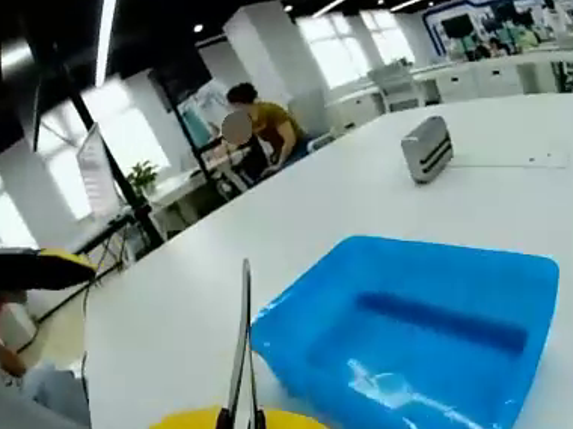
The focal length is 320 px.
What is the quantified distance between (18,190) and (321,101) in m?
3.894

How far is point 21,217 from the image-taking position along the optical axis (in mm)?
3158

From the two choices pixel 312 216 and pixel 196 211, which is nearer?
pixel 312 216

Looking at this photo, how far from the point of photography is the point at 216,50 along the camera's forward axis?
15.019 ft

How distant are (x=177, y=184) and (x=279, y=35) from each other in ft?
8.735

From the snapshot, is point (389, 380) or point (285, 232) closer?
point (389, 380)

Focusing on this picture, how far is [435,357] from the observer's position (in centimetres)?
17.0

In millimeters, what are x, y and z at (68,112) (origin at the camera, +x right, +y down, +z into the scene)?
(-2899, -1532, 3480)

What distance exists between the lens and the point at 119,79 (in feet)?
12.697

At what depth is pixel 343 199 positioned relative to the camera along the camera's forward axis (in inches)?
19.56

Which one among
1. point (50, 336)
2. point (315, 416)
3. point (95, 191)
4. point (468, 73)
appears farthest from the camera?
point (50, 336)

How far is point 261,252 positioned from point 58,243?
13.948 ft

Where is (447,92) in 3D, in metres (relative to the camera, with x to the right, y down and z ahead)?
(1.360, -1.039, 2.286)

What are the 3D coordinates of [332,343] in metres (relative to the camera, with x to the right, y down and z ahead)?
(0.036, 0.094, 0.219)

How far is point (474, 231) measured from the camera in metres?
0.275

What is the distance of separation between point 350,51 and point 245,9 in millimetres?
2595

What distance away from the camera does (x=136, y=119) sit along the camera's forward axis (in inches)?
159.50

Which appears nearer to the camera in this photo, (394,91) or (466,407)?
(466,407)

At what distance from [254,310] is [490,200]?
29.0 cm

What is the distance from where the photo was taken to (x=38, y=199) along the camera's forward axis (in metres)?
3.291

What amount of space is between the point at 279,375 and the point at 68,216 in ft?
14.484

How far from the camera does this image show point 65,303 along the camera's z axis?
348.1 centimetres

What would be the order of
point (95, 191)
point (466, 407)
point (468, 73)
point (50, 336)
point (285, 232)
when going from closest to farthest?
point (466, 407)
point (285, 232)
point (95, 191)
point (468, 73)
point (50, 336)
